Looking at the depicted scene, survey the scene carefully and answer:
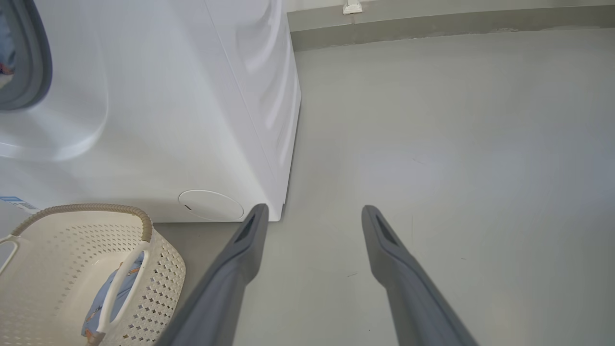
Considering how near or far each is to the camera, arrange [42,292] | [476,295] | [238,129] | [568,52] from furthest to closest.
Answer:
[568,52] > [42,292] > [476,295] > [238,129]

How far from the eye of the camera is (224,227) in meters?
0.46

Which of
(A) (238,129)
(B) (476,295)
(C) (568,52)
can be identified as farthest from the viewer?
(C) (568,52)

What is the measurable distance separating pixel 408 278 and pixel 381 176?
434 millimetres

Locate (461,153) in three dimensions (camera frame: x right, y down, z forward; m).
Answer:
(0.321, -0.040, 0.487)

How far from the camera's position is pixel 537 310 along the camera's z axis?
0.30 metres

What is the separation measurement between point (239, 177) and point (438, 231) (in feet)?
1.08

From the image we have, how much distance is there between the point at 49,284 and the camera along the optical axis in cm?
40.5

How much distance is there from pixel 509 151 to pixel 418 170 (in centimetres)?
18.9

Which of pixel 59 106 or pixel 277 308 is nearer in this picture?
pixel 59 106

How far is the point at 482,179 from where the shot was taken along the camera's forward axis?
0.44m

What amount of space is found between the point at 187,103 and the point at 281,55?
0.29m

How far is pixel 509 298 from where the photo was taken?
12.37 inches

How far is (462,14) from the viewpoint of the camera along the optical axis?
30.07 inches

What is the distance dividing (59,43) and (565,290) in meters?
0.66

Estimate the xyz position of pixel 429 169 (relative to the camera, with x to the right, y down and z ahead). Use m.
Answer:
(0.248, -0.006, 0.475)

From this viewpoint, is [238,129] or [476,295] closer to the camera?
[238,129]

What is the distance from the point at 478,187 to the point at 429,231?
0.448 ft

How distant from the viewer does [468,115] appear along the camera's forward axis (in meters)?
0.55

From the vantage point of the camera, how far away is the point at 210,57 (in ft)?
0.71

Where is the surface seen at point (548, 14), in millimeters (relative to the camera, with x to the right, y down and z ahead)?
(796, -518, 722)

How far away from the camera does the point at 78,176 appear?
355 millimetres
